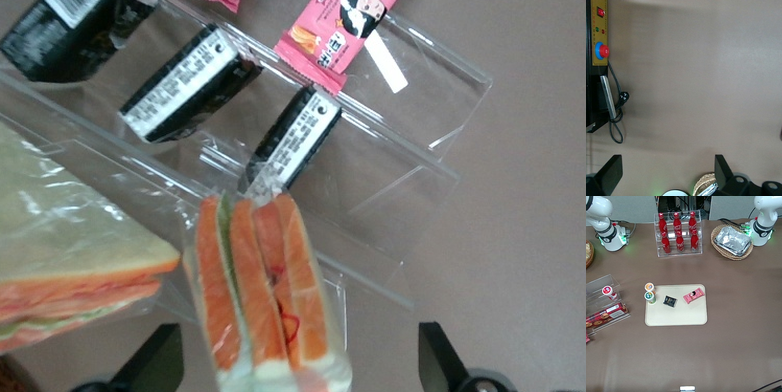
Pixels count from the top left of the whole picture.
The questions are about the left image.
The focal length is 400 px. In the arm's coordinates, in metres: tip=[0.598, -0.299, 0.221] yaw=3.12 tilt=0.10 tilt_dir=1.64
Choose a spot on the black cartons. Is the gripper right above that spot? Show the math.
Black cartons: pixel (296, 136)
Spot straight below the gripper: (304, 327)
Error right in the image ≈ -0.007 m
Error up in the image ≈ 0.065 m
Image right, in the arm's axes = (cos(yaw), sin(yaw)) = (cos(3.12), sin(3.12)) = (-1.000, 0.022)
Image up, in the arm's axes = (-sin(yaw), cos(yaw)) = (-0.022, -1.000)
Move = error right * image right + error up * image up = -0.007 * (-1.000, 0.022) + 0.065 * (-0.022, -1.000) = (0.006, -0.065) m
Goal = tip + move = (0.598, -0.299) + (0.006, -0.065) = (0.604, -0.364) m
Length of the move = sqrt(0.006^2 + (-0.065)^2) = 0.065 m
Lined up (within 0.02 m)? 0.065 >= 0.02, so no
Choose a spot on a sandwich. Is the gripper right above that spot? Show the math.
Sandwich: pixel (264, 303)
Spot straight below the gripper: (304, 327)
Error right in the image ≈ -0.014 m
Error up in the image ≈ 0.012 m
Image right, in the arm's axes = (cos(yaw), sin(yaw)) = (cos(3.12), sin(3.12)) = (-1.000, 0.022)
Image up, in the arm's axes = (-sin(yaw), cos(yaw)) = (-0.022, -1.000)
Move = error right * image right + error up * image up = -0.014 * (-1.000, 0.022) + 0.012 * (-0.022, -1.000) = (0.014, -0.012) m
Goal = tip + move = (0.598, -0.299) + (0.014, -0.012) = (0.612, -0.311) m
Length of the move = sqrt(0.014^2 + (-0.012)^2) = 0.018 m
Lined up (within 0.02 m)? 0.018 < 0.02, so yes
